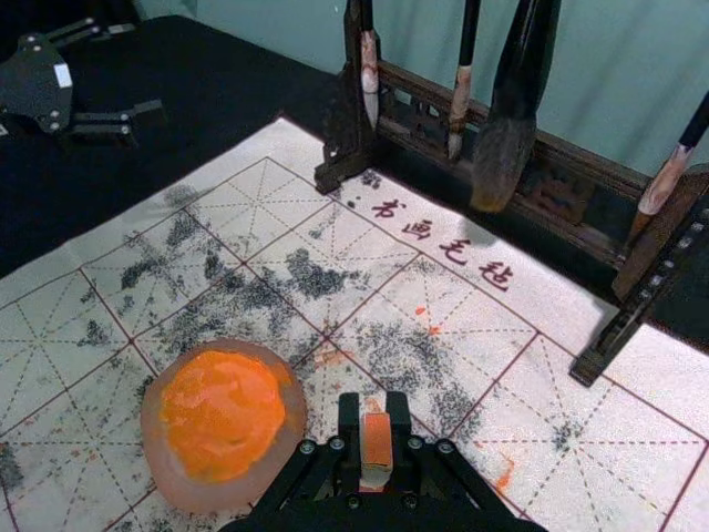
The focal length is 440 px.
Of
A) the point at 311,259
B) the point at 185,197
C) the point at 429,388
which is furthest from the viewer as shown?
the point at 185,197

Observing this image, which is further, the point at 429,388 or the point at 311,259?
the point at 311,259

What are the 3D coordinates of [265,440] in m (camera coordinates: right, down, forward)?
(-0.047, 0.095, 0.237)

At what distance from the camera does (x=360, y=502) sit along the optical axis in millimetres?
100

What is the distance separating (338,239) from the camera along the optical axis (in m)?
0.351

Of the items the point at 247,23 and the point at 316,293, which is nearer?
the point at 316,293

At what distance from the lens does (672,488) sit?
8.58 inches

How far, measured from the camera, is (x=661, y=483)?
0.219 metres

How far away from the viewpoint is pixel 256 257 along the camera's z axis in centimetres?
34.6

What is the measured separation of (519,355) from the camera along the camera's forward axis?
0.887ft

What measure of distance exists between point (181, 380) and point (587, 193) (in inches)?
10.28

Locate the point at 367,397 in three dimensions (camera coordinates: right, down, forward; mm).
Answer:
(9, 79, 264)

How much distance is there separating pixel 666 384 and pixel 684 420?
2.1 cm

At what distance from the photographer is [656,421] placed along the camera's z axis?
0.781 feet

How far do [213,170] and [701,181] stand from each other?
1.238ft

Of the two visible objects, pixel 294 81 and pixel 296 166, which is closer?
pixel 296 166

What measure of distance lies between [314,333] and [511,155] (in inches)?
6.54

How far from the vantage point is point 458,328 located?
0.286 meters

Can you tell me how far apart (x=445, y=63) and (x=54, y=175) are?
1.327ft

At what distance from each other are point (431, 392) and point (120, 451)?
189 millimetres

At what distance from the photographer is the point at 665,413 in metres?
0.240

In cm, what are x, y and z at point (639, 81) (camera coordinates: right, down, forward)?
(20.4, -13.1, 30.6)

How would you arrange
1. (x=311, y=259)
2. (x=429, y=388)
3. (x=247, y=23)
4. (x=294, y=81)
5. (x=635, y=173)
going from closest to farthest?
1. (x=635, y=173)
2. (x=429, y=388)
3. (x=311, y=259)
4. (x=294, y=81)
5. (x=247, y=23)
